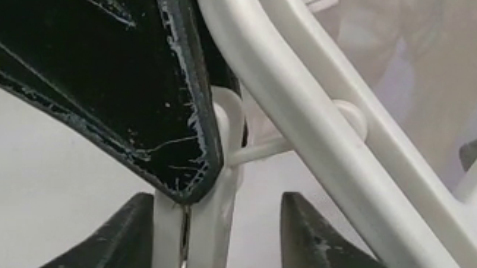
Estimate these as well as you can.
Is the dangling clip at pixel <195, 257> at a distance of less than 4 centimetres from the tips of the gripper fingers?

yes

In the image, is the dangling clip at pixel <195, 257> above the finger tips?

no

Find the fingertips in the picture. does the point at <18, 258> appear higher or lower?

lower

